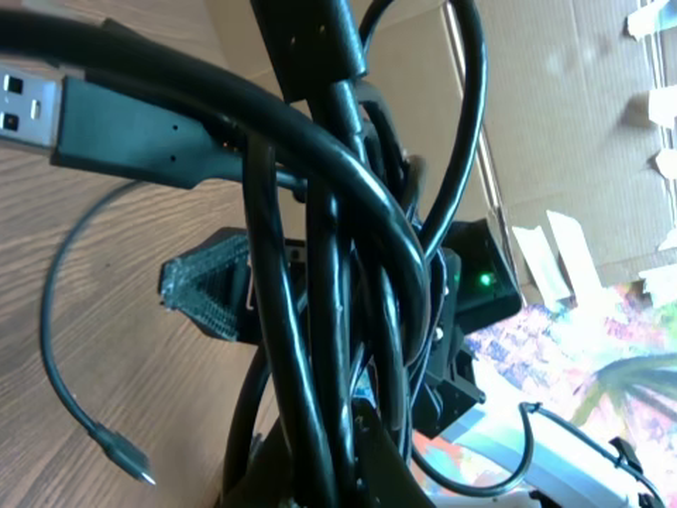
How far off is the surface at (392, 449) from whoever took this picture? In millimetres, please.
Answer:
69
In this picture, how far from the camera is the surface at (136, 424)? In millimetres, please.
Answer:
454
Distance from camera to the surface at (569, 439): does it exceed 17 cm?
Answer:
yes
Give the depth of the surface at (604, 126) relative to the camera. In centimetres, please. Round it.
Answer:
79
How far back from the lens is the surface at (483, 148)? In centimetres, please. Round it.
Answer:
84
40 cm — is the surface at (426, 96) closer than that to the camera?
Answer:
no
